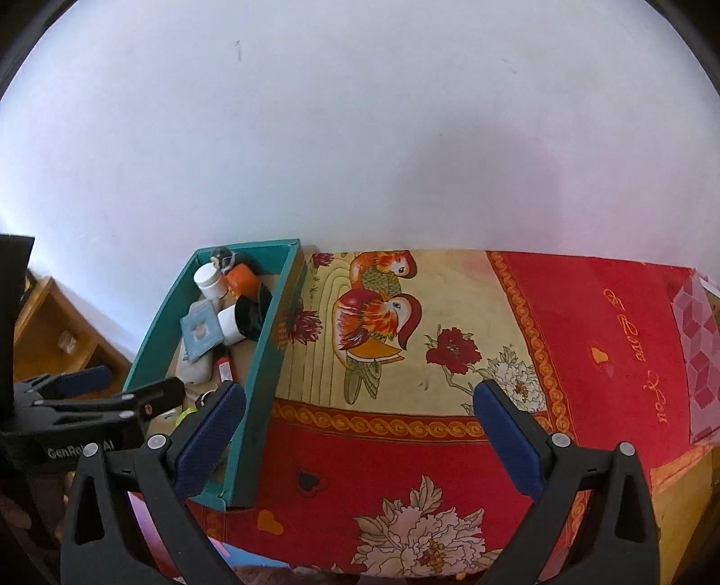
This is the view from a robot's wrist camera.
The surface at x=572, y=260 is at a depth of 35.4 cm.
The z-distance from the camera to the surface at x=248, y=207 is 36.9 cm.
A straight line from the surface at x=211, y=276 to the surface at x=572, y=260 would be 56.6 cm long.
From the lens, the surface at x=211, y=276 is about 34.9 cm away.
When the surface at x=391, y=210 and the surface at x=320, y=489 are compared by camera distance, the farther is the surface at x=391, y=210.
